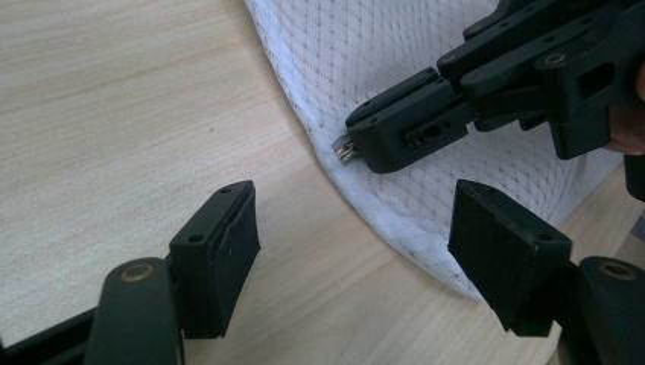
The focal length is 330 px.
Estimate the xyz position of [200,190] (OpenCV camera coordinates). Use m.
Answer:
(-0.044, 0.003, 0.119)

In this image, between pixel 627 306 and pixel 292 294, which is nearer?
pixel 627 306

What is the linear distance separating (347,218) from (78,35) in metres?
0.121

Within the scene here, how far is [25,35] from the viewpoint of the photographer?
11.1 cm

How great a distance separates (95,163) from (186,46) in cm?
5.7

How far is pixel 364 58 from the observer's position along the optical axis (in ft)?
0.527

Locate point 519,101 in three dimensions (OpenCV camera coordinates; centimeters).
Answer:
(6.6, -2.7, 10.9)

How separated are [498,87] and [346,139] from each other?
6.1 centimetres

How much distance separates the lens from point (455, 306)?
0.149 metres

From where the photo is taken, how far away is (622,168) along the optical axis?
23.4cm

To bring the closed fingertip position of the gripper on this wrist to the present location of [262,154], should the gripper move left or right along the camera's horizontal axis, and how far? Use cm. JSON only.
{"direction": "left", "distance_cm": 3.4}

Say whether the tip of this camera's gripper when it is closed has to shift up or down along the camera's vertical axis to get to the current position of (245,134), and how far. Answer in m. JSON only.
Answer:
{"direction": "up", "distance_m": 0.027}

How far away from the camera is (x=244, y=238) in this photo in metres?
0.085

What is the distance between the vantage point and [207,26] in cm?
13.7

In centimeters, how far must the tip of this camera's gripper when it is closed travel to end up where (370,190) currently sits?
3.4

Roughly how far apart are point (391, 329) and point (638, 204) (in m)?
0.220

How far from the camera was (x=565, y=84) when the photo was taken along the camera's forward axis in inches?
3.79

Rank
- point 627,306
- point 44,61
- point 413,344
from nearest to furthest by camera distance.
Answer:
point 627,306 → point 44,61 → point 413,344

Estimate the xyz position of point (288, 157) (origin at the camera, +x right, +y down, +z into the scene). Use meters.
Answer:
(-0.014, -0.010, 0.136)

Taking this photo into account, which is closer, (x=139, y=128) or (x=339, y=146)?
(x=139, y=128)

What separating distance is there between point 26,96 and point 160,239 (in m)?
0.063

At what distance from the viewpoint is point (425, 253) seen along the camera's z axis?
144 mm

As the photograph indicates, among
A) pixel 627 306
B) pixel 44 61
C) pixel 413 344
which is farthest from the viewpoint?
pixel 413 344

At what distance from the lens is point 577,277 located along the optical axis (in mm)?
63

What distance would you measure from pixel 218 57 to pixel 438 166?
113mm

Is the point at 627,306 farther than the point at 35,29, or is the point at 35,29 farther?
the point at 35,29

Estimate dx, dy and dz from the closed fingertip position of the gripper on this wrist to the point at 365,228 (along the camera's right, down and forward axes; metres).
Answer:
(0.009, 0.012, 0.028)
